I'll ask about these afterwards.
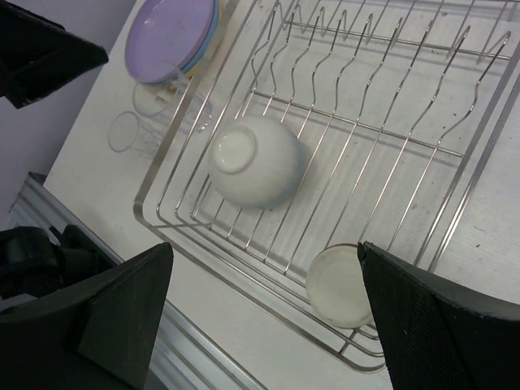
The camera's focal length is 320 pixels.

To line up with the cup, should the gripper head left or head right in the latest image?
Right.
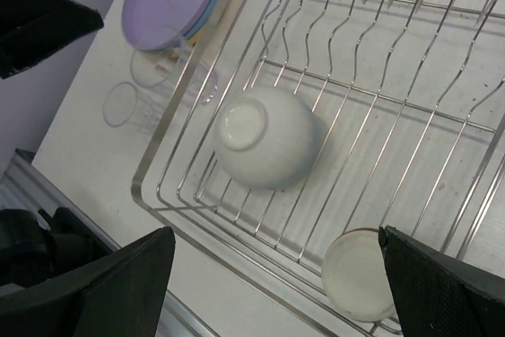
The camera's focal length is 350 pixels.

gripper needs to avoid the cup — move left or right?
Left.
